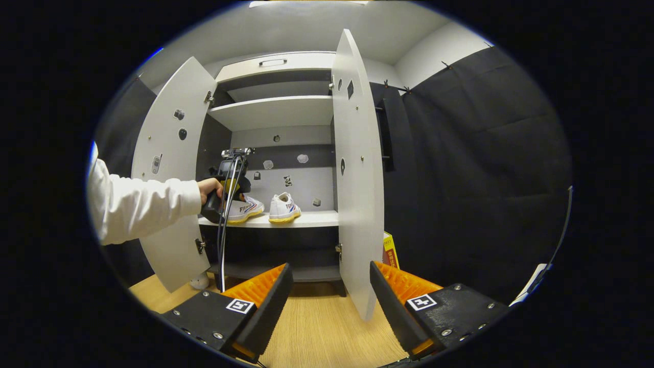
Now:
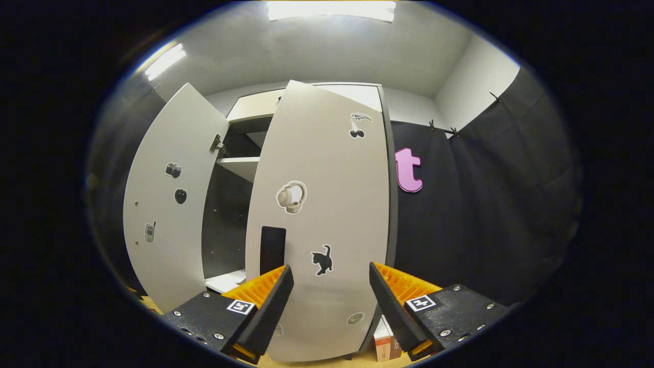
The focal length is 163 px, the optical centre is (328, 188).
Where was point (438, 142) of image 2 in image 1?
[390, 96]
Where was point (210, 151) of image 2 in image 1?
[204, 102]
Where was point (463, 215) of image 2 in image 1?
[415, 155]
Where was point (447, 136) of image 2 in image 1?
[400, 92]
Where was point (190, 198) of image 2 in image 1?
[189, 136]
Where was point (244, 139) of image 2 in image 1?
[225, 95]
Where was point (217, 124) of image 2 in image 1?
[209, 84]
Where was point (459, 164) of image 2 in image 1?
[410, 115]
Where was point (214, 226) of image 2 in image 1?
[205, 164]
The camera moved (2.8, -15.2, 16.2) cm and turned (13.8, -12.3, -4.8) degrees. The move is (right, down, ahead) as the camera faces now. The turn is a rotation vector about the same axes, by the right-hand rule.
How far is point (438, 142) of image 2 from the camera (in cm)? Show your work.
Match in image 1: (390, 96)
Lens distortion: too large to triangulate
Estimated depth ≈ 87.0 cm
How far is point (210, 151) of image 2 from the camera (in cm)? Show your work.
Match in image 1: (204, 102)
Lens distortion: too large to triangulate
Estimated depth ≈ 38.9 cm
